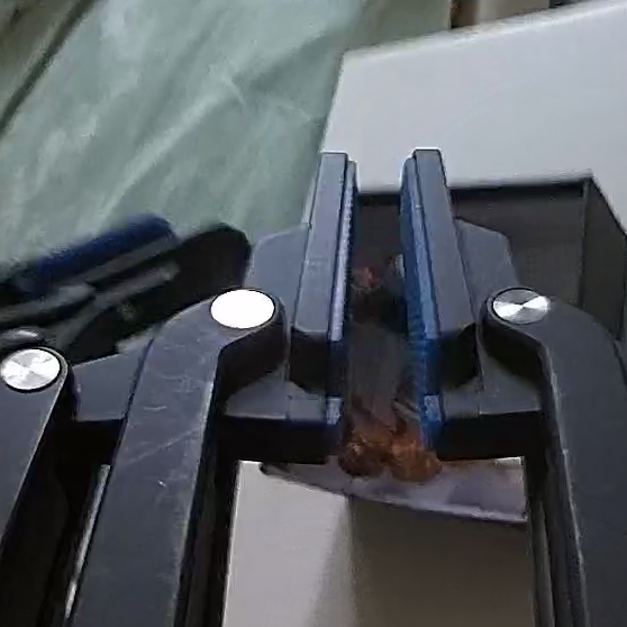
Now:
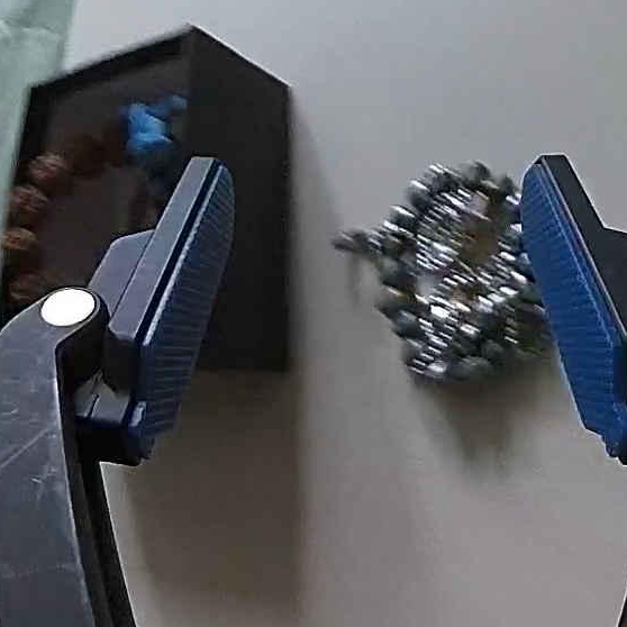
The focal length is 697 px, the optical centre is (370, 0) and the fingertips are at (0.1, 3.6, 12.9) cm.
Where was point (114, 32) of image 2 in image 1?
[387, 129]
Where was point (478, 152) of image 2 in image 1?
out of view
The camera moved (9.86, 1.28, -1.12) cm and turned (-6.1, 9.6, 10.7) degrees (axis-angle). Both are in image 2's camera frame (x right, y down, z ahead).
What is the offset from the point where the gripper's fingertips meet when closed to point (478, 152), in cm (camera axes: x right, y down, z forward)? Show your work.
Match in image 1: out of view, so can't triangulate
Depth: about 21.6 cm
Right of the camera = (x - centre x) * depth / focal length = (478 - 370) * 21.6 / 697 = 3.3 cm
Down from the camera = (y - centre y) * depth / focal length = (152 - 0) * 21.6 / 697 = 4.7 cm
From the fingertips = (right, down, depth) - fingertips = (3.3, 4.7, 21.6) - (0.1, 3.6, 12.9) = (3.2, 1.1, 8.7) cm
Would closing now pinch that exact spot? no
